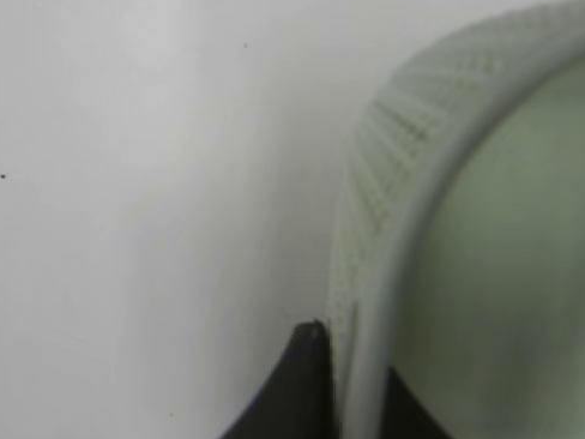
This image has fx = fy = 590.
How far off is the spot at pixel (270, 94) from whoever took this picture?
21.3 centimetres
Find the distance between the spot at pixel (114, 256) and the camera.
22.5 centimetres
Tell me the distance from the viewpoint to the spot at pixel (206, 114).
21.4 centimetres
